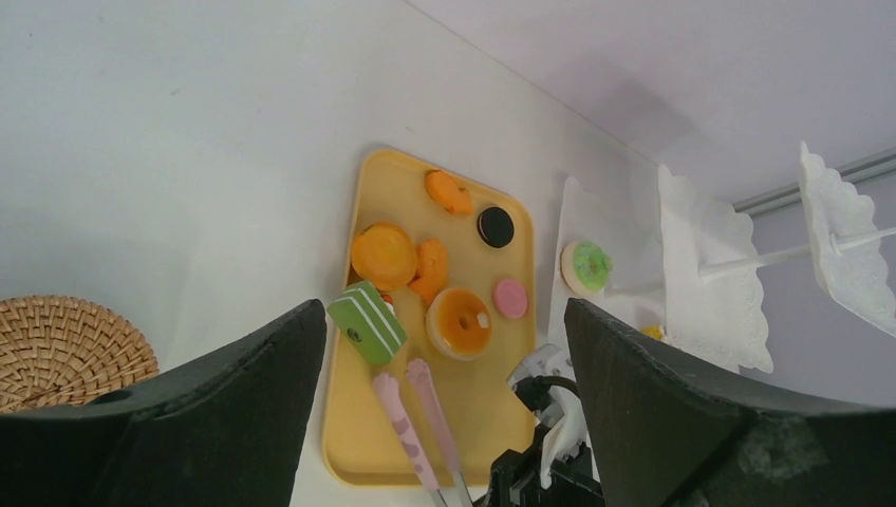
Best lateral move for the gripper to line up with the pink round at 511,300: right.
Keeping the gripper fixed, to line up with it the tan board at 489,419 would have to be pushed in this view to the left.
Best lateral move for the gripper to clear the black round at 496,224: left.
